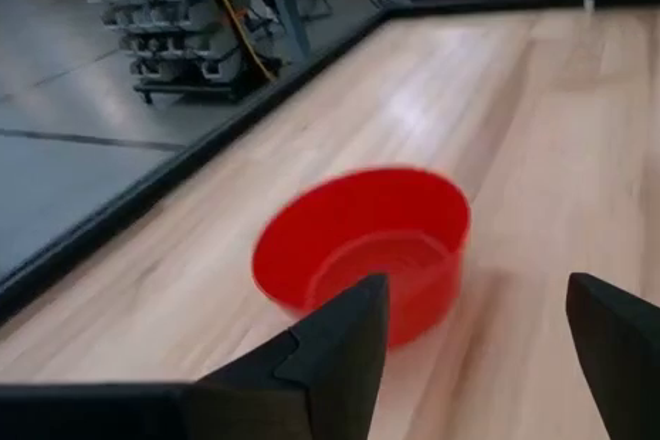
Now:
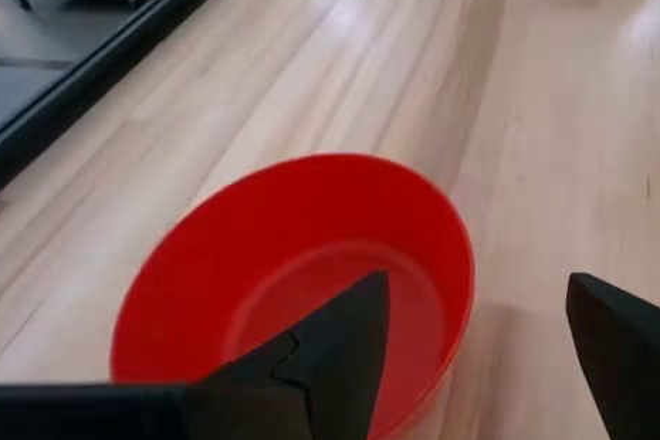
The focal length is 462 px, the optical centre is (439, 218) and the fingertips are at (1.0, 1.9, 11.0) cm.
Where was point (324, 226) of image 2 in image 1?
[379, 217]
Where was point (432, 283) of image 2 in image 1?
[449, 253]
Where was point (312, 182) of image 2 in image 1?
[376, 184]
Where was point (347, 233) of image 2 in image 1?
[394, 223]
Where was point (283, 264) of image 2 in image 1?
[348, 243]
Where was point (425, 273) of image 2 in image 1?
[445, 248]
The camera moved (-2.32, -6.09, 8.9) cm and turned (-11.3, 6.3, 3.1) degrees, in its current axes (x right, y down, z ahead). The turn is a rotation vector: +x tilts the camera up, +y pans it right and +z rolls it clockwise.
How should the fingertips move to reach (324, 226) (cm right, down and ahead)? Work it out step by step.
In image 1: (379, 217)
Lens distortion: small
With the camera's turn undone = (379, 217) rotated by (11.3, -6.3, -3.1) degrees = (322, 128)
Shift in y = 128 - 226 = -98 px
Pixels from centre = 128 - 218 = -90 px
Depth = (focal length * move down - pixels from centre * move ahead) / shift = (462 * (-6.09) - (-90) * 8.9) / (-98) = (-2813.58 - (-801)) / (-98) = -2012.58 / (-98) = 20.5 cm
Right of the camera = (x - centre x) * depth / focal length = (324 - 439) * 20.5 / 462 = -5.1 cm
Down from the camera = (y - centre y) * depth / focal length = (226 - 218) * 20.5 / 462 = 0.4 cm
Offset = (right, down, depth) - fingertips = (-5.1, 0.4, 20.5) - (1.0, 1.9, 11.0) = (-6.1, -1.5, 9.5) cm
Between the fingers? no
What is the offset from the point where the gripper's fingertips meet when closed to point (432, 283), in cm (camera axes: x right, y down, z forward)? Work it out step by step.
In image 1: (449, 253)
Lens distortion: small
With the camera's turn undone = (449, 253) rotated by (11.3, -6.3, -3.1) degrees = (397, 162)
Shift in y = 162 - 283 = -121 px
Pixels from centre = 162 - 218 = -56 px
Depth = (focal length * move down - pixels from centre * move ahead) / shift = (462 * (-6.09) - (-56) * 8.9) / (-121) = (-2813.58 - (-498.4)) / (-121) = -2315.18 / (-121) = 19.1 cm
Right of the camera = (x - centre x) * depth / focal length = (432 - 439) * 19.1 / 462 = -0.3 cm
Down from the camera = (y - centre y) * depth / focal length = (283 - 218) * 19.1 / 462 = 2.7 cm
Offset = (right, down, depth) - fingertips = (-0.3, 2.7, 19.1) - (1.0, 1.9, 11.0) = (-1.3, 0.8, 8.1) cm
Between the fingers? no
